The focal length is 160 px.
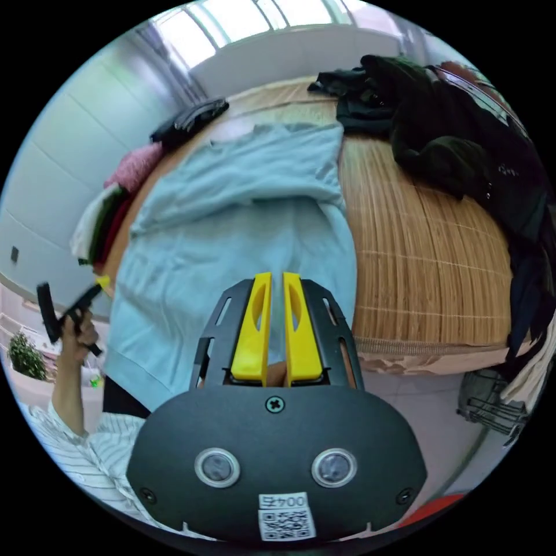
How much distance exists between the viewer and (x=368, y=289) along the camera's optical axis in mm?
153

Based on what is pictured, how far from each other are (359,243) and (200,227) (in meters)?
0.25

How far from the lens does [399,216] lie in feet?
0.54

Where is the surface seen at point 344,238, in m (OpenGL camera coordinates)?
(0.067, 0.046, -0.156)

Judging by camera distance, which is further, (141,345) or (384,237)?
(141,345)

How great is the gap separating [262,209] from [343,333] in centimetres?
20.0

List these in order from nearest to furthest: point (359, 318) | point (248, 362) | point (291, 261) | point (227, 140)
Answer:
1. point (248, 362)
2. point (359, 318)
3. point (291, 261)
4. point (227, 140)

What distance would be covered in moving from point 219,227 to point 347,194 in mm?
198

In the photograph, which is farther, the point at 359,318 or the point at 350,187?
the point at 350,187

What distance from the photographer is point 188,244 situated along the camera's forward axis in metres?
0.25

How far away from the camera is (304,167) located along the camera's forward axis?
0.21 metres

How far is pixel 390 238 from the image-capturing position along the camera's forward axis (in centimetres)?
16.1

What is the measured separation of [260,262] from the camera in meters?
0.19

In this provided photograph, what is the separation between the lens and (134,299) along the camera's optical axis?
0.873 ft

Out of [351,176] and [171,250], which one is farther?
[171,250]

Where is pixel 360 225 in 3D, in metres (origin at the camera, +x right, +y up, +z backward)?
(0.099, 0.070, -0.176)

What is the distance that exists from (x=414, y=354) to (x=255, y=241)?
227 millimetres

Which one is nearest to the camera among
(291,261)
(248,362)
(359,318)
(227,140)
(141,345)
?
(248,362)

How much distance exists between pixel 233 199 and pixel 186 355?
0.24 m

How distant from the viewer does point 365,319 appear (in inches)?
5.72

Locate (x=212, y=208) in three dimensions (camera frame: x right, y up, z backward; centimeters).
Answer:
(-11.0, 12.1, -23.6)

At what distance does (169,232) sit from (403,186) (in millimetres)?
430

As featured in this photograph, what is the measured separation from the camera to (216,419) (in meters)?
0.04
